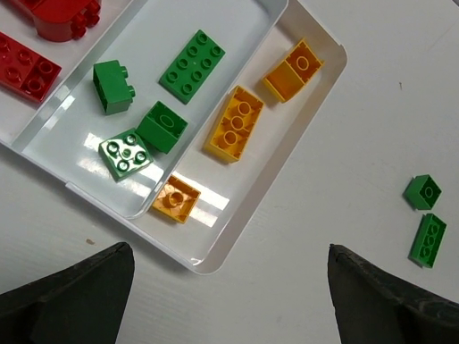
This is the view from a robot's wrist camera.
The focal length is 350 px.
The arm sets a ruler down so it separates the square green brick @ (x=423, y=191) from the green lego @ (x=187, y=72). Which side of the ruler is the square green brick @ (x=423, y=191) on in the image, left or right?
A: right
B: left
A: right
For a person standing opposite the camera and facing it, which side of the green lego @ (x=187, y=72) is the square green brick @ (x=423, y=191) on from their point of view, right or left?
A: left
B: right
A: left
A caption banner slides in from one edge of the photo. From which edge, bottom or top, must it come to cover the green lego @ (x=187, y=72) before the square green brick @ (x=423, y=191)?
A: bottom
B: top
B: top
